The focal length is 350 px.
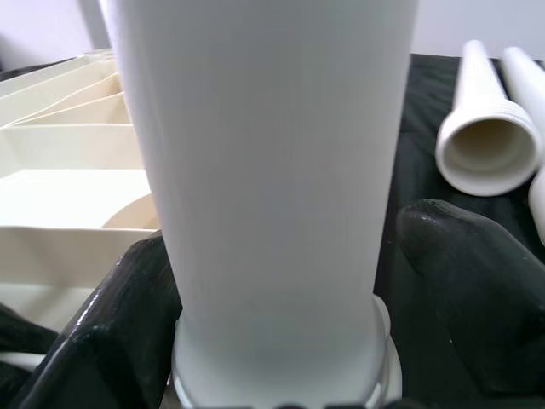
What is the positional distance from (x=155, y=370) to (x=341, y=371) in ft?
0.11

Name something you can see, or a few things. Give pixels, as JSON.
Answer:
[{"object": "leg", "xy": [272, 170]}]

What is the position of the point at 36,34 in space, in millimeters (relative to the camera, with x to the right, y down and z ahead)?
(-525, -365, 765)

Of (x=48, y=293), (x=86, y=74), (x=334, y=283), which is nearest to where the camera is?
(x=334, y=283)

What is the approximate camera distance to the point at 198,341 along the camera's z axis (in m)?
0.07

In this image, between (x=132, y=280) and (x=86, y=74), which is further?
(x=86, y=74)

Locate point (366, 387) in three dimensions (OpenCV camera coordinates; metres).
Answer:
(0.018, 0.035, 0.064)

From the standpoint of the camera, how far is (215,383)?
64 millimetres

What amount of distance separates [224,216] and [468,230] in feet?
0.17

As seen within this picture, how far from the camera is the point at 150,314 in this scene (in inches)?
2.43

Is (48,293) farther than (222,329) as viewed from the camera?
Yes

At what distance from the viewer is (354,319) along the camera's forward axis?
0.06 metres

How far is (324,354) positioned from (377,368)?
0.043 ft

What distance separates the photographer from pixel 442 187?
0.27 meters

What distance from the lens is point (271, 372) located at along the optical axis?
0.06 m

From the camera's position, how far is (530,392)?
57 mm

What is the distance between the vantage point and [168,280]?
0.219 feet
